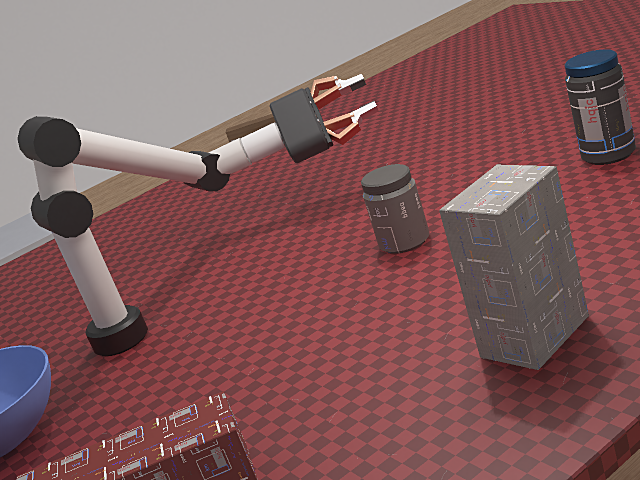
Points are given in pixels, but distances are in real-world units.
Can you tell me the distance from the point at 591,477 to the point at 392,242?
1.587ft

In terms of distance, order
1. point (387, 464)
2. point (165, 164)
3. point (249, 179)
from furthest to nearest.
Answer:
point (249, 179)
point (165, 164)
point (387, 464)

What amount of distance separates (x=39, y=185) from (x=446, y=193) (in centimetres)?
55.7

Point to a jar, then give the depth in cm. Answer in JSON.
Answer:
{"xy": [600, 107], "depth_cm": 117.2}

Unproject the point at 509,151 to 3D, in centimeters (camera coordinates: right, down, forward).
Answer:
(28.5, -13.3, 136.0)

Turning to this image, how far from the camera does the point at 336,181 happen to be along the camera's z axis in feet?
4.836

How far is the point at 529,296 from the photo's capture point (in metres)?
0.824

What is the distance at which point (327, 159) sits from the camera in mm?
1589

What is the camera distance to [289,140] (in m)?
1.324

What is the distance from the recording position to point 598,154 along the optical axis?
120.3 centimetres

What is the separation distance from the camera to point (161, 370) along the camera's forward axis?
1074mm

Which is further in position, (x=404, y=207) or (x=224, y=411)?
(x=404, y=207)

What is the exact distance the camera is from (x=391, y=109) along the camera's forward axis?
1.741 m

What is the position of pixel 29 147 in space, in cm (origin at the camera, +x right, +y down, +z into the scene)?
(-34.0, -10.8, 105.9)

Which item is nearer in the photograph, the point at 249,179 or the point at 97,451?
the point at 97,451

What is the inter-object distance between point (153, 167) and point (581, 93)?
577 millimetres

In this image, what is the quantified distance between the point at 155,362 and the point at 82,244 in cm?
17.0

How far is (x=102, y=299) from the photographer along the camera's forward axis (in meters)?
1.131
